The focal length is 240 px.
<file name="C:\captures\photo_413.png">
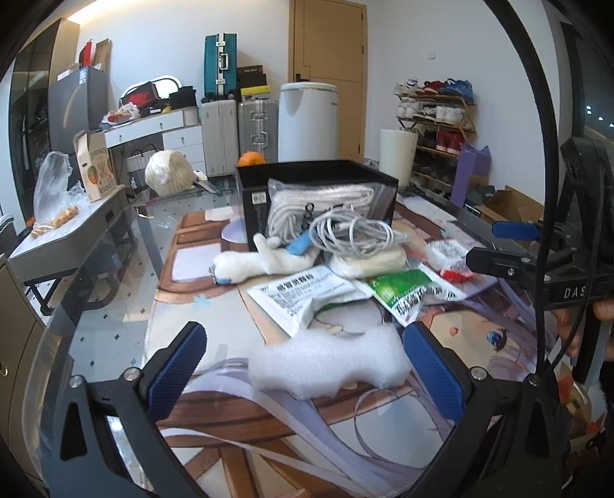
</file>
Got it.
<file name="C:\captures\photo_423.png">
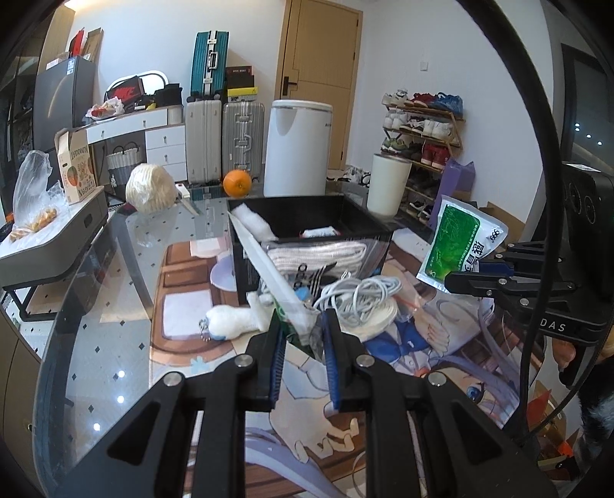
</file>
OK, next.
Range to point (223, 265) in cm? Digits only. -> 29.1
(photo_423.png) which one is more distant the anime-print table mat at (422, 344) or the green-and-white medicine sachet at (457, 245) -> anime-print table mat
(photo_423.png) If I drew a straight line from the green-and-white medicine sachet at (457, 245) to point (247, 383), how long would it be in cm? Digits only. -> 18.6
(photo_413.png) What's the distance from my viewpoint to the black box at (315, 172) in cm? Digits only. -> 33.4
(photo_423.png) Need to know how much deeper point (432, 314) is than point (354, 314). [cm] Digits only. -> 5.8
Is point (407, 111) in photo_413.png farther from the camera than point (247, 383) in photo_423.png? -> Yep
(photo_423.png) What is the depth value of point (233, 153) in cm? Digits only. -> 174.6
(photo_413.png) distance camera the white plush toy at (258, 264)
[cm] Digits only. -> 20.2
